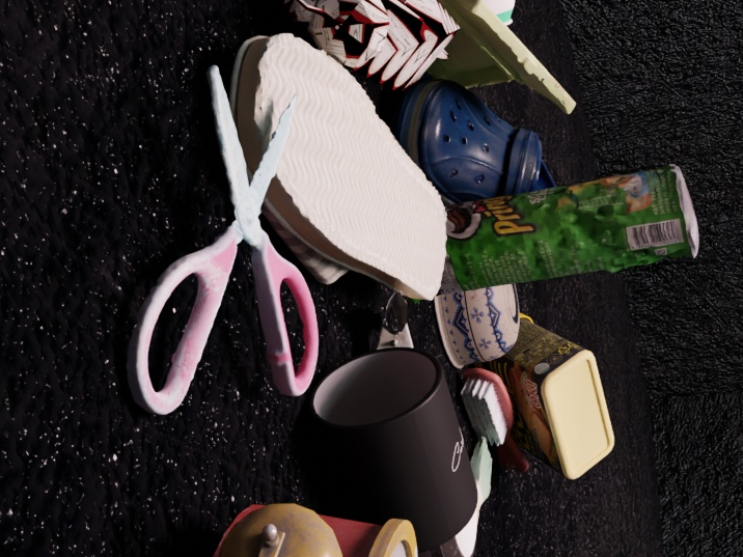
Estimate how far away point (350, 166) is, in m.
0.56
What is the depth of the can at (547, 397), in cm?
92.3
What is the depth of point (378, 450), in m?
0.52
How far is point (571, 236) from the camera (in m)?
0.69
